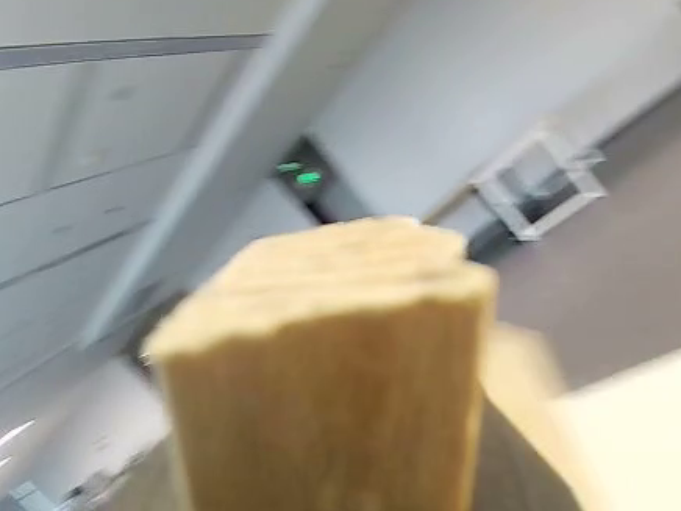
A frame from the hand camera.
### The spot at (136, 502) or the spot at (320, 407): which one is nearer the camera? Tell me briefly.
The spot at (320, 407), by the look of it.

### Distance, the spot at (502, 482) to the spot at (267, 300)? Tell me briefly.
Estimated: 4.2 cm.

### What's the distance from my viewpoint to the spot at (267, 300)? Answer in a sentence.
The depth is 5.0 cm.

